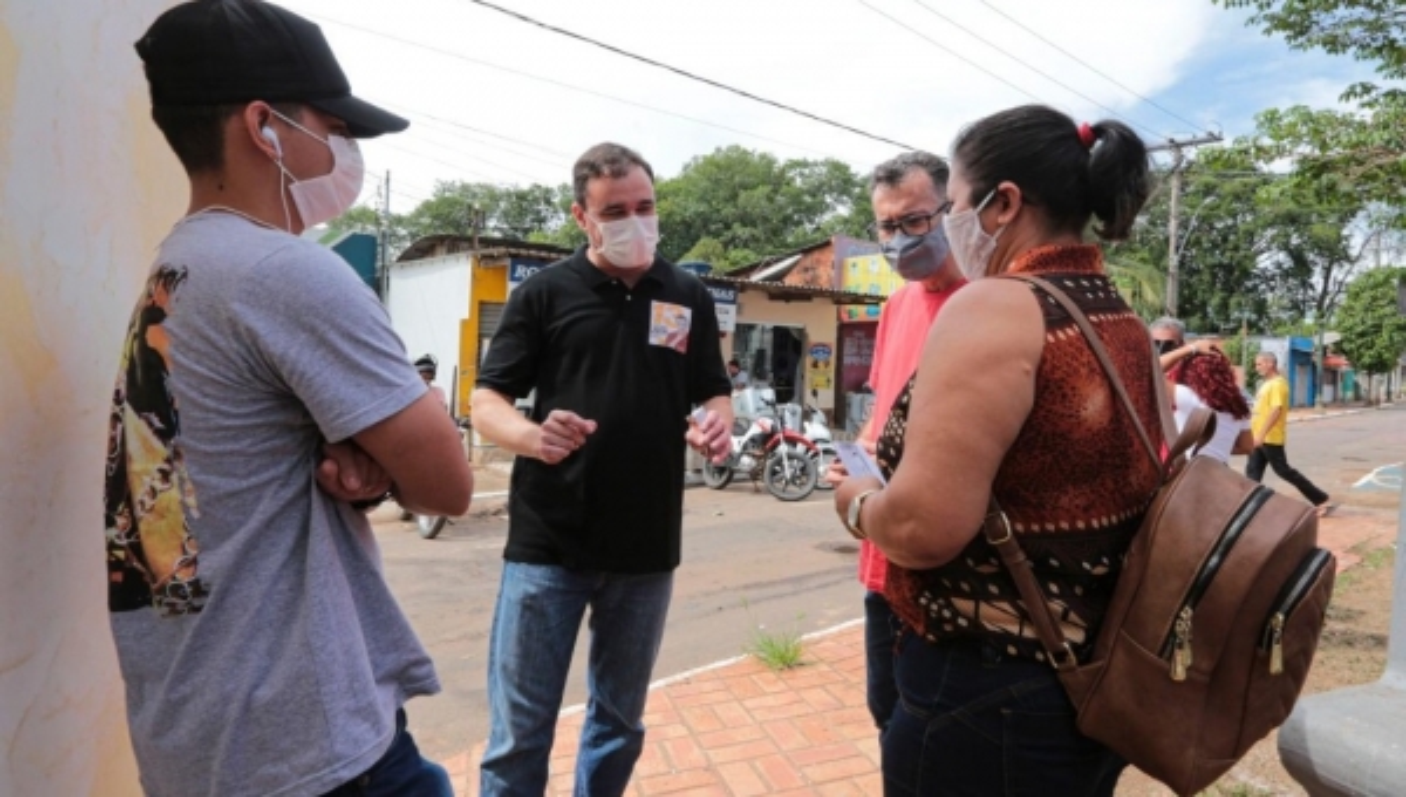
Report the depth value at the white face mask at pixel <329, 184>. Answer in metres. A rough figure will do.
1.33 metres
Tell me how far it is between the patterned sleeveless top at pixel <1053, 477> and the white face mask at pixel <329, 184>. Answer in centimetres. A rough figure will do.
103 centimetres
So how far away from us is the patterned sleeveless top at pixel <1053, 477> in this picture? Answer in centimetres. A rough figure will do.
132 centimetres
